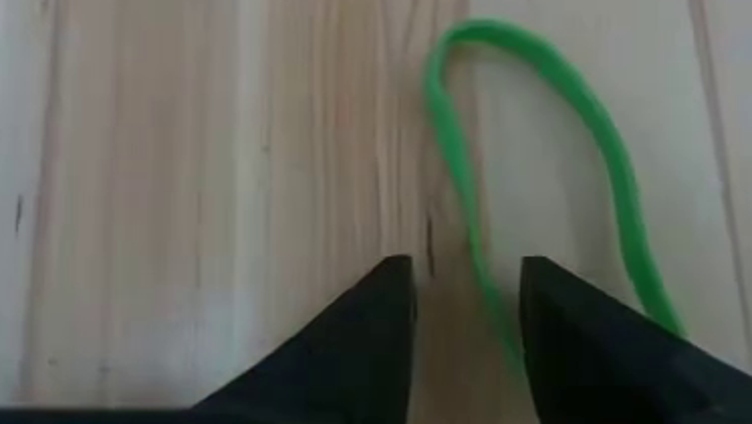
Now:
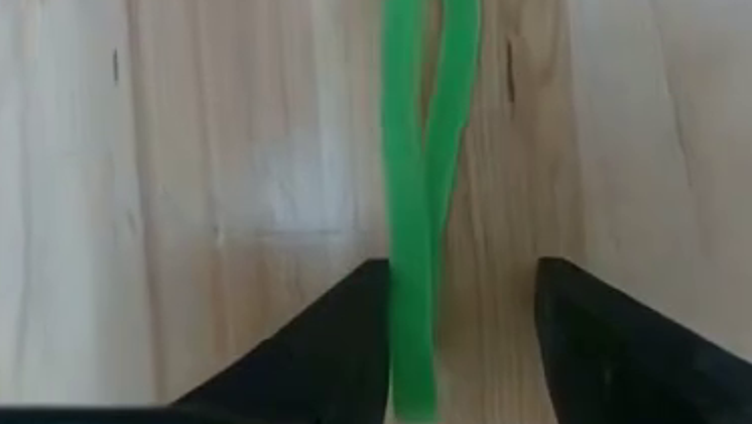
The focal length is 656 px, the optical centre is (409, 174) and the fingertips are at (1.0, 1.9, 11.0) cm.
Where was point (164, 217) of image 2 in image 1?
[44, 378]
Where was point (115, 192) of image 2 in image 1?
out of view
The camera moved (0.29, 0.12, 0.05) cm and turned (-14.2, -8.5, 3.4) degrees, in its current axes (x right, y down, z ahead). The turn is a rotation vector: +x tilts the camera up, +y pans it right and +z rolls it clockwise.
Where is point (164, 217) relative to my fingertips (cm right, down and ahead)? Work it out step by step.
In image 1: (44, 378)
Lens distortion: small, but the point shifts too little to triangulate reliably
Estimated depth ≈ 11.6 cm
Right of the camera = (x - centre x) × depth / focal length = (164 - 409) × 11.6 / 656 = -4.3 cm
Down from the camera = (y - centre y) × depth / focal length = (217 - 174) × 11.6 / 656 = 0.8 cm
From the fingertips = (right, down, depth) - fingertips = (-4.3, 0.8, 11.6) - (1.0, 1.9, 11.0) = (-5.3, -1.1, 0.6) cm
Would closing now pinch that exact spot? no
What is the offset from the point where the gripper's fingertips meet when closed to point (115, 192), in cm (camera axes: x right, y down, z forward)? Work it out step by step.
In image 1: out of view, so can't triangulate
Estimated depth ≈ 11.7 cm
Right of the camera = (x - centre x) × depth / focal length = (115 - 409) × 11.7 / 656 = -5.2 cm
Down from the camera = (y - centre y) × depth / focal length = (192 - 174) × 11.7 / 656 = 0.3 cm
From the fingertips = (right, down, depth) - fingertips = (-5.2, 0.3, 11.7) - (1.0, 1.9, 11.0) = (-6.2, -1.6, 0.7) cm
Would closing now pinch that exact spot? no
